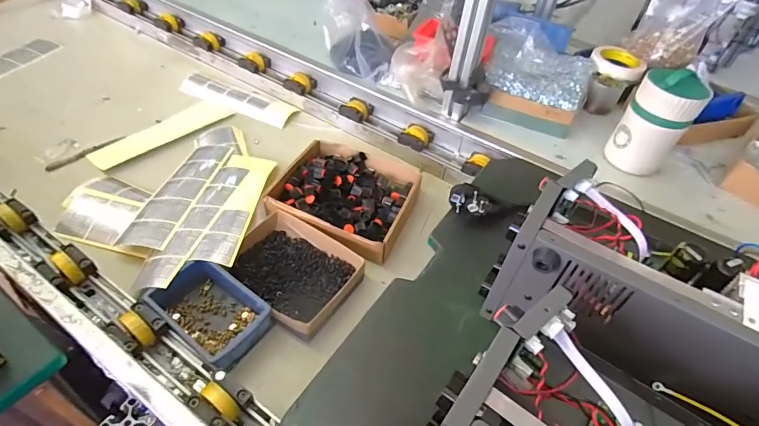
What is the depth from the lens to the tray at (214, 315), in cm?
54.5
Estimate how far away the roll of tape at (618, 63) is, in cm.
86.4
